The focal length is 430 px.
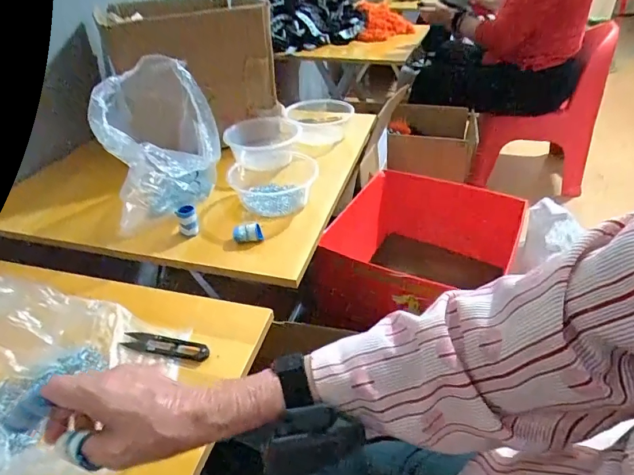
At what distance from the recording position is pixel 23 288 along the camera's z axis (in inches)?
18.67

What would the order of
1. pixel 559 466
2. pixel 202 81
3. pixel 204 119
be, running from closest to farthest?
pixel 559 466 → pixel 204 119 → pixel 202 81

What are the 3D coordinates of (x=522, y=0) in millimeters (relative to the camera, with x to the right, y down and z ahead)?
(564, -650, 1173)

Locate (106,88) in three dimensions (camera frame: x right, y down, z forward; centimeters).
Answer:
(-28.3, -20.1, 57.5)

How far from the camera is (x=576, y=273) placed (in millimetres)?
241

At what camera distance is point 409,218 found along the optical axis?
3.654ft

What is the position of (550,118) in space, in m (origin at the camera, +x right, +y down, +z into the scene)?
(0.778, -0.398, 1.428)

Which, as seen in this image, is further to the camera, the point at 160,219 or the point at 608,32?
the point at 608,32

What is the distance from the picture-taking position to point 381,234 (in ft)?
3.593

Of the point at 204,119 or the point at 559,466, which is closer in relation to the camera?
the point at 559,466

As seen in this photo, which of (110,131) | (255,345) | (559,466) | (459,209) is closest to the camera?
(559,466)

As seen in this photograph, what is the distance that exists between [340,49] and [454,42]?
496 mm

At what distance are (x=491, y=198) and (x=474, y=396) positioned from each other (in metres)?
0.820

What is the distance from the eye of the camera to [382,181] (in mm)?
1070

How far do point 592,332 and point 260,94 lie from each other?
2.447ft

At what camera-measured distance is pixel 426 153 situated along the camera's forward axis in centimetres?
130.2

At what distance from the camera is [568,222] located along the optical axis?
2.894ft

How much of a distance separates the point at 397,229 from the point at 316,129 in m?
0.376

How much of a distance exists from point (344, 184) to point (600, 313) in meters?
0.796

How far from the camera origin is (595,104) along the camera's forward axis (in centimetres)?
150.0

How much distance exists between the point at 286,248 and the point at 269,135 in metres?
0.272

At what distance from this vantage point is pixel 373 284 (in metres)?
0.833
